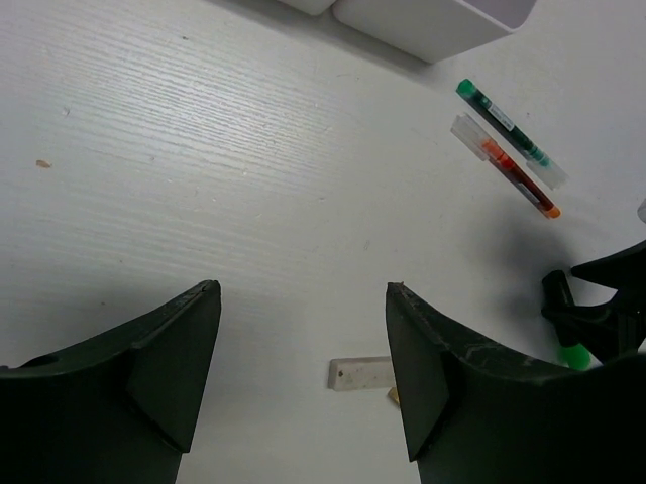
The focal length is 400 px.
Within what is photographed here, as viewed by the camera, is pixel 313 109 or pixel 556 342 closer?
pixel 313 109

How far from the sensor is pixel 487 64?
1.014 ft

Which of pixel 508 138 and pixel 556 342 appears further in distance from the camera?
pixel 556 342

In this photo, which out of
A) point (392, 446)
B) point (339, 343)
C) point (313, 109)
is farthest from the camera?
point (392, 446)

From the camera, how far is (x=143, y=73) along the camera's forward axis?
0.702 feet

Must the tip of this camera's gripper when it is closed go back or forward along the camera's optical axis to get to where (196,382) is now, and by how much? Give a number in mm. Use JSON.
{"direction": "back", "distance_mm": 29}

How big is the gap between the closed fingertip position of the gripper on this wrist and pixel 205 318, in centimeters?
3.7

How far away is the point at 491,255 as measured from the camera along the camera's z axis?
337 millimetres

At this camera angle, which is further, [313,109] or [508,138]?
[508,138]

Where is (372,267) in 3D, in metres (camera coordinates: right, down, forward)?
(0.042, 0.016, 0.290)

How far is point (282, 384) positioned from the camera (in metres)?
0.272

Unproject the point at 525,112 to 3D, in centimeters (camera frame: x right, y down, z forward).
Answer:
(17.8, -11.3, 33.2)

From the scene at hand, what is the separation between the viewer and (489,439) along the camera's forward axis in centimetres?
6.2

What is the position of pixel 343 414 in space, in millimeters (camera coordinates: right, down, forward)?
(21, 127, 296)

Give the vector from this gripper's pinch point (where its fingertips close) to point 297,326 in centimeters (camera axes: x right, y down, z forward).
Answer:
(-0.7, 3.8, 12.2)

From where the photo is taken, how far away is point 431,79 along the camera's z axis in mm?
289

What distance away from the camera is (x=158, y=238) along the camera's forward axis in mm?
228

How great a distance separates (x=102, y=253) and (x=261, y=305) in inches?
3.88

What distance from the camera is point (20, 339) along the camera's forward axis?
0.207 metres

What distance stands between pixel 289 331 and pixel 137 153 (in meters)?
0.145

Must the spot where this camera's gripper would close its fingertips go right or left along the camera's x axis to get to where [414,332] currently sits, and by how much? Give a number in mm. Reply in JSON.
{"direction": "right", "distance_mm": 31}

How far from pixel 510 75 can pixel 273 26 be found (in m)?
0.202

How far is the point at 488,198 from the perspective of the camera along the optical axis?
1.073 feet

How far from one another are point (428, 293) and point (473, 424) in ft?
0.840

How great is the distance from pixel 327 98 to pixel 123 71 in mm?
121

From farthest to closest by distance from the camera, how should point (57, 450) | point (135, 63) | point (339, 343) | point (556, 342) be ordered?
point (556, 342) > point (339, 343) > point (135, 63) > point (57, 450)

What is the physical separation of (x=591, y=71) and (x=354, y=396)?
1.180ft
